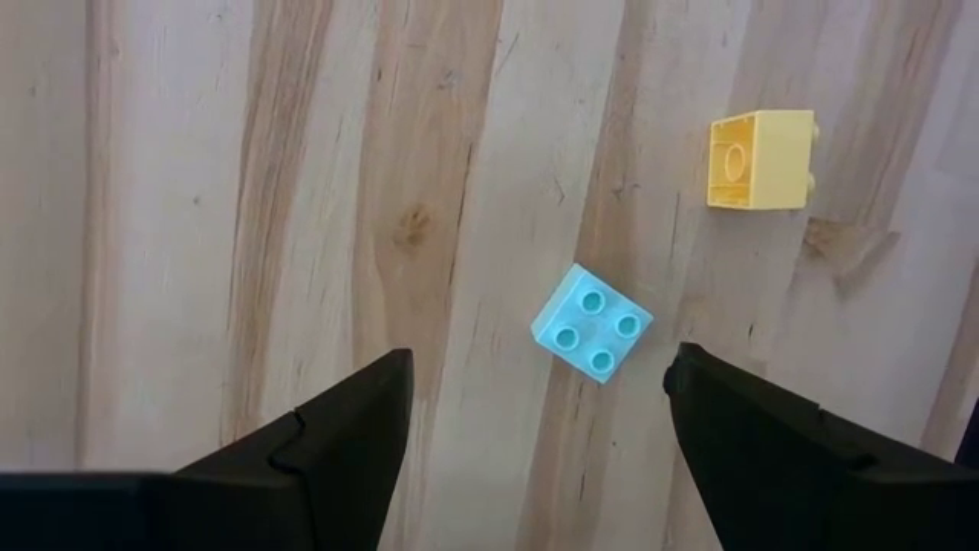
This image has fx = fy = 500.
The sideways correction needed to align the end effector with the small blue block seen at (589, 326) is 2.4 cm to the right.
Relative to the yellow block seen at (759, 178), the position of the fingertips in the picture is lower.
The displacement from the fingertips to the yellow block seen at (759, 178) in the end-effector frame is 7.6 cm to the right, 3.2 cm up and 6.5 cm forward.
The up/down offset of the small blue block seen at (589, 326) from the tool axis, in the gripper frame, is 2.1 cm down.
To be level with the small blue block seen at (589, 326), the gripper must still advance 6.6 cm.
